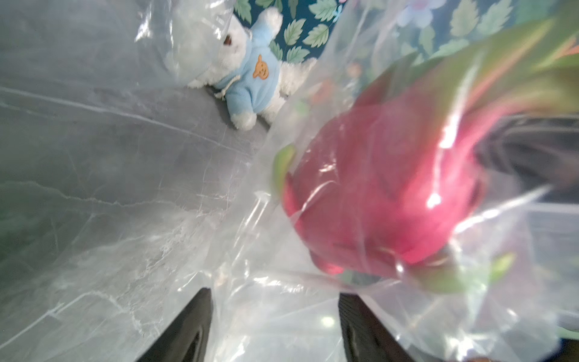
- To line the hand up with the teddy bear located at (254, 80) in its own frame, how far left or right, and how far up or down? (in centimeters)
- left 4.6 cm, then up 7.6 cm
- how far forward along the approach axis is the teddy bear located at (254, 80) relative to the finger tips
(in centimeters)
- ~33.9 cm
